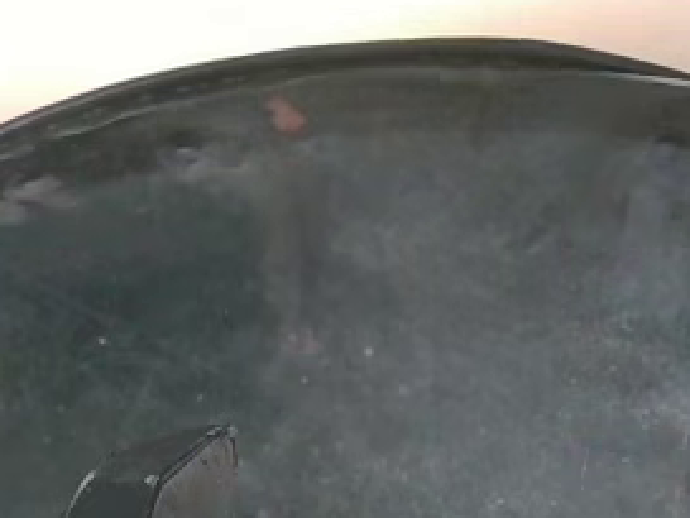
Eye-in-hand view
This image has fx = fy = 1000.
farther item, the spot at (281, 304) vs the spot at (211, 448):
The spot at (281, 304).
how much farther the spot at (165, 218) is than the spot at (466, 347):
2.0 cm.
the spot at (458, 261) depth estimate:
12.9 cm.
